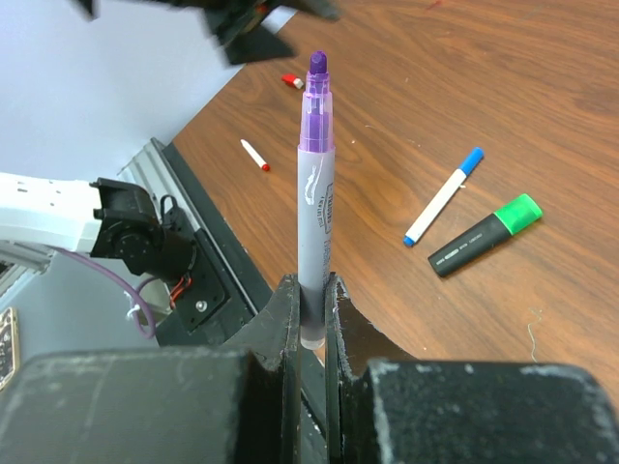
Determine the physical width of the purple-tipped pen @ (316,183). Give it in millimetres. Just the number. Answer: 11
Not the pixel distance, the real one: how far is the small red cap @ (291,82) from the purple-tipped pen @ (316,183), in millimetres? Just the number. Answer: 506
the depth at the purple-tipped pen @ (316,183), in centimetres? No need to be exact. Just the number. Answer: 11
